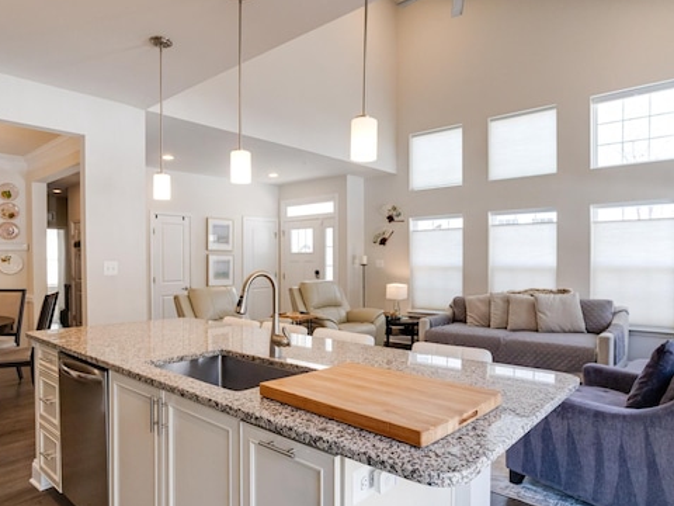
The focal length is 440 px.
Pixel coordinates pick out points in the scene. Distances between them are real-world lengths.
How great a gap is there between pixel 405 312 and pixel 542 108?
11.6ft

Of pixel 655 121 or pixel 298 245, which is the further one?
pixel 298 245

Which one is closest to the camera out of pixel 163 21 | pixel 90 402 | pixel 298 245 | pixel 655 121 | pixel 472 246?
pixel 90 402

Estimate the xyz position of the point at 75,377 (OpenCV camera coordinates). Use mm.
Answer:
(-1222, 579, 1977)

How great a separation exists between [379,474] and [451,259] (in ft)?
19.5

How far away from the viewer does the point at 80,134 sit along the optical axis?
3.58 meters

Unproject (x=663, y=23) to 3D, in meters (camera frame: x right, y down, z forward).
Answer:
(3.75, -2.64, 5.20)

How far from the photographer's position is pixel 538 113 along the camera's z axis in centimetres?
606

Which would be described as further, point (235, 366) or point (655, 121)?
point (655, 121)

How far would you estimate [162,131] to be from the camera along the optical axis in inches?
167

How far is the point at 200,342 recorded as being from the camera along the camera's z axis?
7.41ft

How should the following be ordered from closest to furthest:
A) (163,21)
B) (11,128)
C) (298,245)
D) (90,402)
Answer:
(90,402), (163,21), (11,128), (298,245)

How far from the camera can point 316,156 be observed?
5.99 meters

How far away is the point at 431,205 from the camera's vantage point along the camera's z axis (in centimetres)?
690

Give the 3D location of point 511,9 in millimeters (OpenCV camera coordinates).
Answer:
(2432, -3406, 6214)

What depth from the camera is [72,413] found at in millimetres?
2046

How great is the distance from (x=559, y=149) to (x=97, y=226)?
5.53 meters

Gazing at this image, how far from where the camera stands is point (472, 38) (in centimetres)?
657

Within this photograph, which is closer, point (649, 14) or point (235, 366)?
point (235, 366)

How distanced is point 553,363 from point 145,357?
4280 mm

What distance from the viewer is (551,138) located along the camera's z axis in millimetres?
5942

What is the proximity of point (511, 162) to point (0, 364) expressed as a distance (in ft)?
20.9

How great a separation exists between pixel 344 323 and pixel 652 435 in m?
4.34
